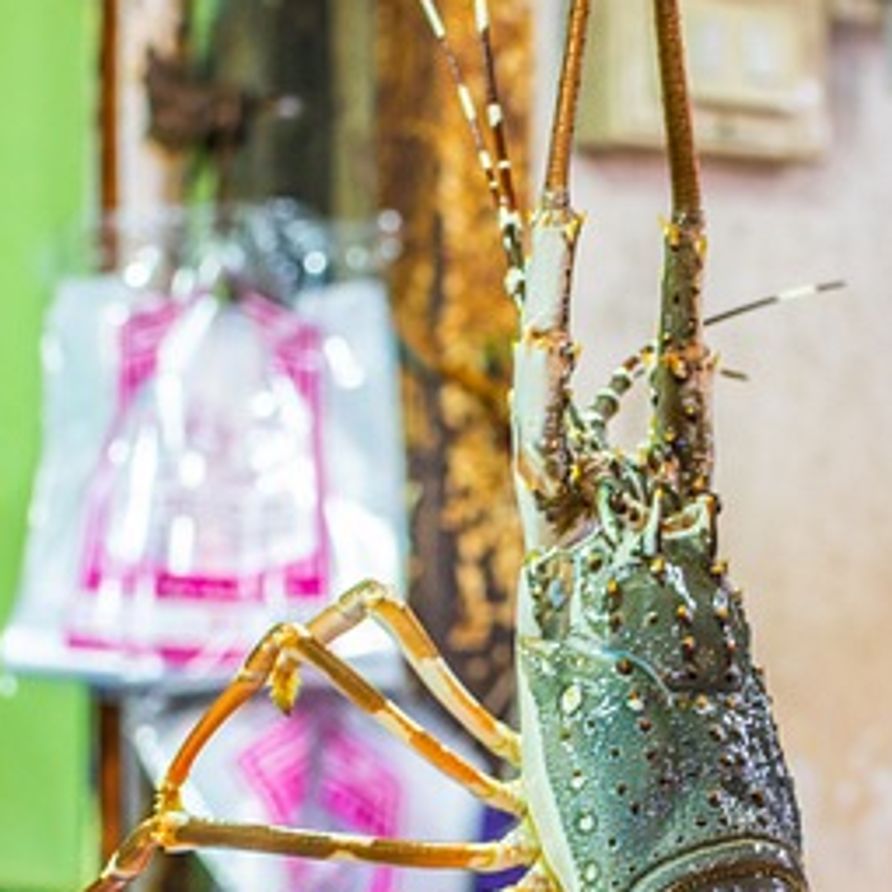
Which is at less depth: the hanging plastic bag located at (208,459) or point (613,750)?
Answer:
point (613,750)
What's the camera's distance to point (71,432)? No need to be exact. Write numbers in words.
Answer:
two hundred one centimetres
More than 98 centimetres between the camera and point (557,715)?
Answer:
yep
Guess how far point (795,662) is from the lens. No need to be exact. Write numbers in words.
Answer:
two hundred twenty-five centimetres
